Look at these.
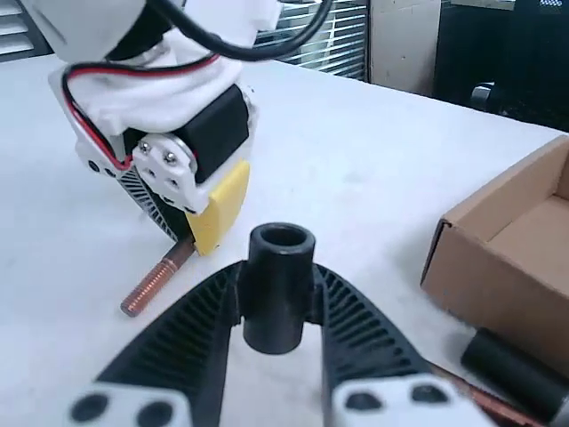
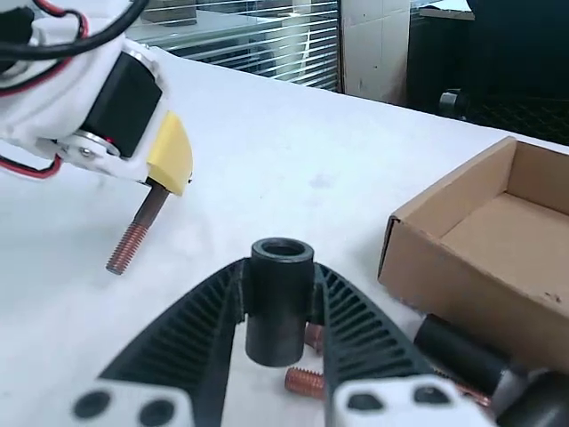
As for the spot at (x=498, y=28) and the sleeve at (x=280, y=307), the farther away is the spot at (x=498, y=28).
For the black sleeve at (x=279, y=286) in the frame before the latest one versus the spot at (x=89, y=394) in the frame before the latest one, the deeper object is the black sleeve at (x=279, y=286) in the frame before the latest one.
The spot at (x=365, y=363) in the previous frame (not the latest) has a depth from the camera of 8.5 cm.
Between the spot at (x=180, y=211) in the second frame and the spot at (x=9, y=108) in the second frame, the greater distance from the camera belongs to the spot at (x=180, y=211) in the second frame.
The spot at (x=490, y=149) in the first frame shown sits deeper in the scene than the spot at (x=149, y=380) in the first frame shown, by 27.7 cm.
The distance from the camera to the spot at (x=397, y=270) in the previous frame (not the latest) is 22.7 cm.
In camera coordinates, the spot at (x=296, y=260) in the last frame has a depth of 11.9 cm.
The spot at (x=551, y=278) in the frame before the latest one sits 21.9 cm from the camera.
